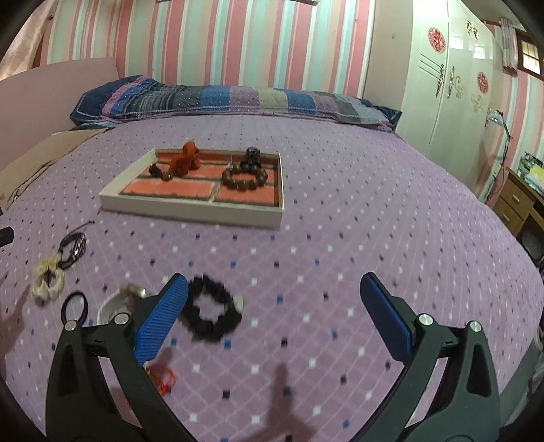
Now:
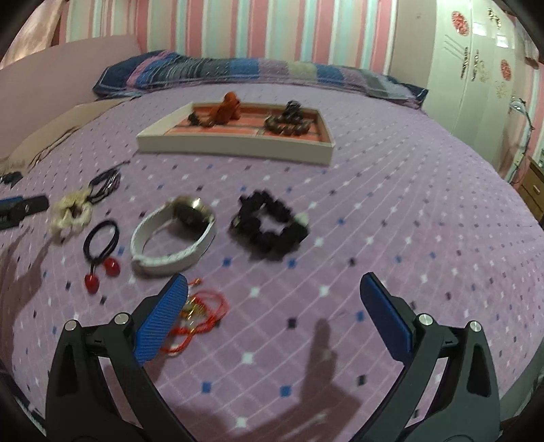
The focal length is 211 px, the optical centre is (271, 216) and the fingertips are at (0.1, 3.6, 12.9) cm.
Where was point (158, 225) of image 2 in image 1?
[117, 304]
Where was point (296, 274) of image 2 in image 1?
[231, 354]
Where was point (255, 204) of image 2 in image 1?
[195, 287]
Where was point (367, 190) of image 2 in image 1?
[315, 256]
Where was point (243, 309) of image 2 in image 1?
[187, 381]
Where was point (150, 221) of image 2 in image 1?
[110, 303]
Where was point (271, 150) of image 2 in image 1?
[221, 216]
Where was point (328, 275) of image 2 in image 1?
[259, 356]
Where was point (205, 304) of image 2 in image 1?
[158, 375]
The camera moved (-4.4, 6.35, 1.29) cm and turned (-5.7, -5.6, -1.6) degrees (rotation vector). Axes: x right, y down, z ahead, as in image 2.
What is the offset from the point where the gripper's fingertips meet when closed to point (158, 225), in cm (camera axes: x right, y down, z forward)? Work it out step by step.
Same point in image 1: (117, 304)
Lens distortion: too large to triangulate
Depth ~ 17.7 cm
Right of the camera ~ -10.6 cm
Down from the camera ~ 0.9 cm
Offset = (right, down, depth) - fingertips = (-10.6, 0.9, 17.7) - (0.1, 3.6, 12.9) = (-10.7, -2.7, 4.8) cm
Is that point where the fingertips would close? no
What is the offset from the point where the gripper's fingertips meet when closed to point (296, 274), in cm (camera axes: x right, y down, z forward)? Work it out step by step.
Same point in image 1: (231, 354)
Lens distortion: too large to triangulate
Depth ~ 16.3 cm
Right of the camera ~ 2.0 cm
Down from the camera ~ 4.7 cm
Offset = (right, down, depth) - fingertips = (2.0, 4.7, 16.3) - (0.1, 3.6, 12.9) = (1.9, 1.1, 3.4) cm
Is that point where the fingertips would close? no
